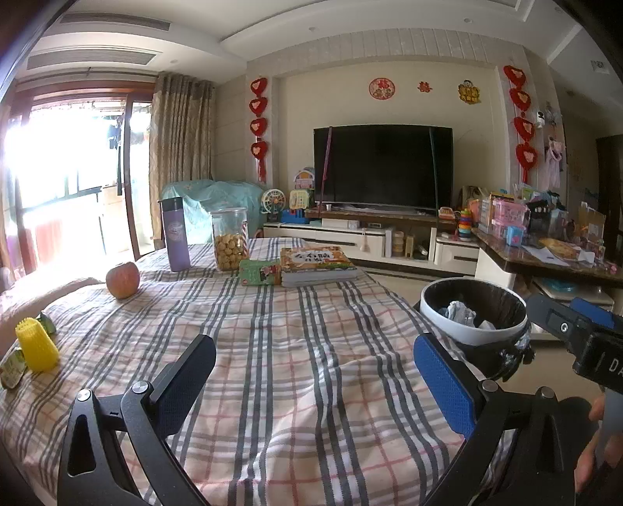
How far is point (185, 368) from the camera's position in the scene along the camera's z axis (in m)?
0.072

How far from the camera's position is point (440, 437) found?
0.505 feet

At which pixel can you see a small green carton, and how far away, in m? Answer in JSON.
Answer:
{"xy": [259, 271], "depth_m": 0.478}

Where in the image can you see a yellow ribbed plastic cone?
[36, 347]

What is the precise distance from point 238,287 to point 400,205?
1665mm

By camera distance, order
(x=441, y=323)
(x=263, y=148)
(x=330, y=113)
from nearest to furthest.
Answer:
(x=441, y=323), (x=330, y=113), (x=263, y=148)

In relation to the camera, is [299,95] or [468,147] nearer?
[468,147]

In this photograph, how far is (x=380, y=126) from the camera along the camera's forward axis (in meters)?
1.665

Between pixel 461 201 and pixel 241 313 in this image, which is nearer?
pixel 241 313

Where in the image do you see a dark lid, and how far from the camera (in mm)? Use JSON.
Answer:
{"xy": [172, 204], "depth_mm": 526}

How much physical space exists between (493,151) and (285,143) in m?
2.039

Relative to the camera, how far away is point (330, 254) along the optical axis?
0.594 meters

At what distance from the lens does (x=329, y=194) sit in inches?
79.46

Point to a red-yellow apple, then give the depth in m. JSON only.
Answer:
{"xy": [123, 279], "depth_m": 0.406}

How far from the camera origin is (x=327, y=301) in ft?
1.339

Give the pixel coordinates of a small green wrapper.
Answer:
(13, 371)

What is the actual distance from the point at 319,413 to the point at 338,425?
2.1 centimetres

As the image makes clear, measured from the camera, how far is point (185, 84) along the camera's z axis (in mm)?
1869

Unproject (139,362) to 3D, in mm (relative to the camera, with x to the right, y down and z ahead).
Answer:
(-240, 130, 241)

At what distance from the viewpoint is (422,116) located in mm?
1646

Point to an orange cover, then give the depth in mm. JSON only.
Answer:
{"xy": [317, 266], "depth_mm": 514}

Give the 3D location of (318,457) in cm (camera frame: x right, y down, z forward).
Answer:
(0.2, 15.7, 15.1)

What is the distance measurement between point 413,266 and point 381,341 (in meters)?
1.603
